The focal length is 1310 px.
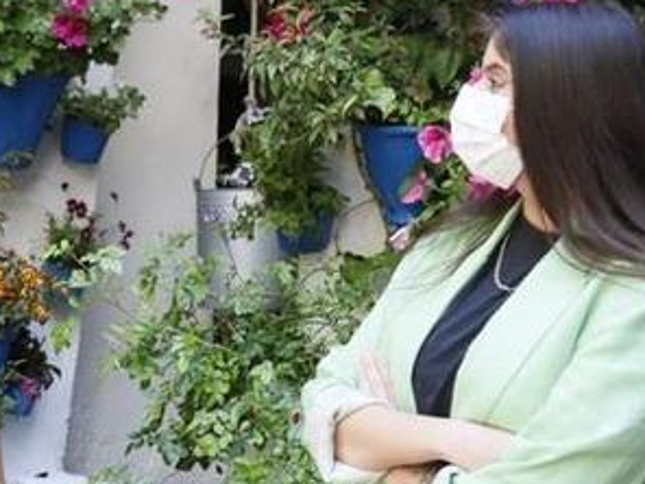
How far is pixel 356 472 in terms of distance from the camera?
1.64 metres

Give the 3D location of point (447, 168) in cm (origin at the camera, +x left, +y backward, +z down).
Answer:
(-24, -265, -15)

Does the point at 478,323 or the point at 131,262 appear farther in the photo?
the point at 131,262

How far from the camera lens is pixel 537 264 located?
5.30ft

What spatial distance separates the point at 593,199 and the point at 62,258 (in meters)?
1.57

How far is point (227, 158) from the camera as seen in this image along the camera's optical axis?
3512 mm

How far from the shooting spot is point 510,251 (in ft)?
5.54

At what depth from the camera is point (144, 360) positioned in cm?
259

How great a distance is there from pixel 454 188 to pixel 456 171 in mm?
38

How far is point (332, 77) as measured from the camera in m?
2.79

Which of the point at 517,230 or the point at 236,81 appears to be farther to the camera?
the point at 236,81

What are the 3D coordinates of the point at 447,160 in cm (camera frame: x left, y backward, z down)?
(-24, -263, -16)

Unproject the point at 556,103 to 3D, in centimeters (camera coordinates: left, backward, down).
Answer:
(-26, -154, -16)

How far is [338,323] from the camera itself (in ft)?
8.82

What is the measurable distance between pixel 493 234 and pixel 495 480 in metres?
0.39

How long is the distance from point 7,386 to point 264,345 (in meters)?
0.57

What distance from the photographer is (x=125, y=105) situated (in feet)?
9.69

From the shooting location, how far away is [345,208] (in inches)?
122

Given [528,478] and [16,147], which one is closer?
[528,478]

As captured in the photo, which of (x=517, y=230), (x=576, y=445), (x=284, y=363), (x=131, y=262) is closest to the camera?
(x=576, y=445)

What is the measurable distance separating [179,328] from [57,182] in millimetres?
578

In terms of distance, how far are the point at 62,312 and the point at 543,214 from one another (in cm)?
160

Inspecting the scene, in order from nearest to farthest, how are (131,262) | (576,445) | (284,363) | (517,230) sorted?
1. (576,445)
2. (517,230)
3. (284,363)
4. (131,262)
